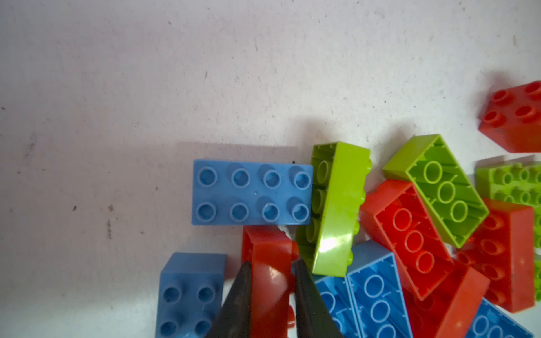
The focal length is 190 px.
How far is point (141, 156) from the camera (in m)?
0.107
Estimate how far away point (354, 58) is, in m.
0.127
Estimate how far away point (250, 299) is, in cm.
8.0
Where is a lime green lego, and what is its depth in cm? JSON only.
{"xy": [423, 163], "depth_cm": 11.8}
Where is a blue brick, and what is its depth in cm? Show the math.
Position in the image: (243, 193)
Endpoints: (192, 192), (311, 195)
Size in the image = √((311 - 192)² + (195 - 192)²) = 119 px
Physical size ≈ 6.2 cm
Depth = focal length · physical size / size in the image = 190 · 6.2 / 119 = 9.9 cm
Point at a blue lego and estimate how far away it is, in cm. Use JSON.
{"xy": [493, 324], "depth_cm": 13.4}
